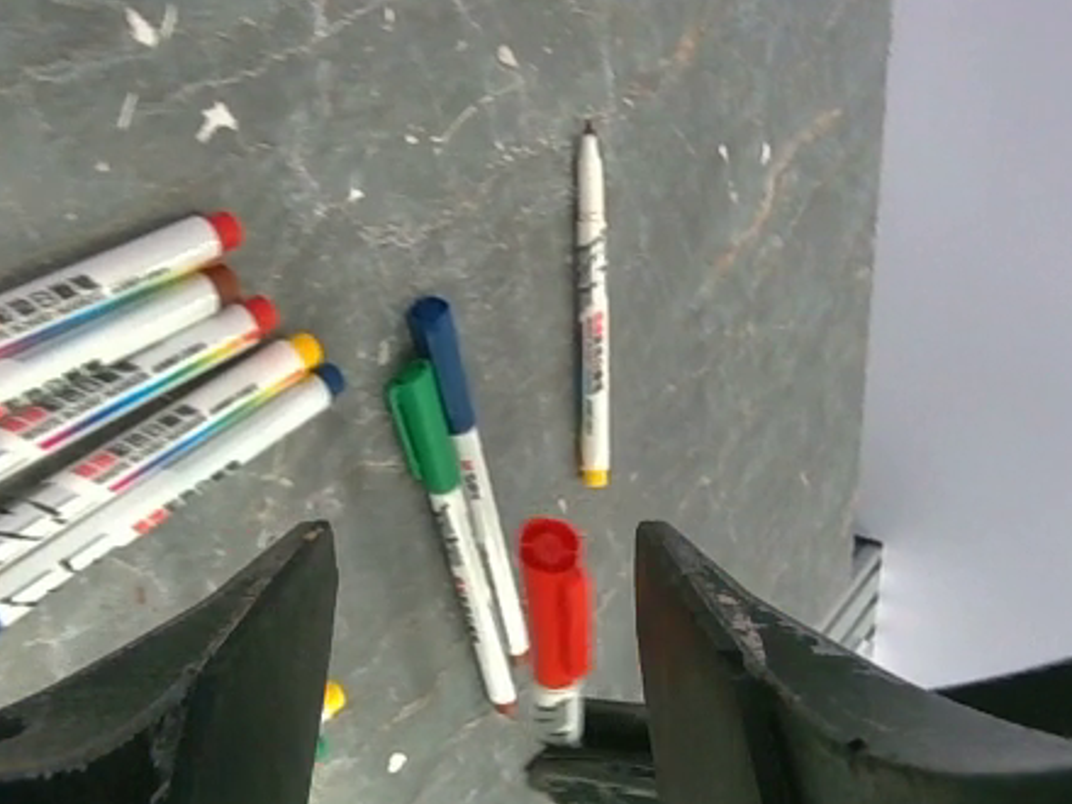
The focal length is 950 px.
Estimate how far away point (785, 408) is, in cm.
53.3
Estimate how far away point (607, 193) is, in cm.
35.2
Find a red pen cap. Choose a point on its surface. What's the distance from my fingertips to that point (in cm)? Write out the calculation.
Where the fingertips would meet: pixel (479, 533), depth ~ 14.9 cm
Red pen cap: pixel (559, 593), depth ~ 16.9 cm
Ahead = object depth - fingertip depth = 16.9 - 14.9 = 2.0 cm
Right of the fingertips ~ 1.4 cm
Down from the fingertips ~ 1.3 cm
Distance = sqrt(ahead**2 + right**2 + down**2) = sqrt(2.0**2 + 1.4**2 + 1.3**2) = 2.8 cm
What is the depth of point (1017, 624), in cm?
68.8
